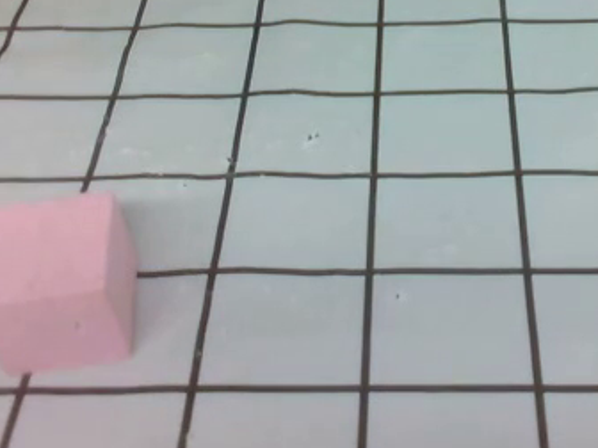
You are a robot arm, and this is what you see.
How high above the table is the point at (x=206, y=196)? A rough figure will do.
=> 0 in
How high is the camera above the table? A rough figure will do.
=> 12 in
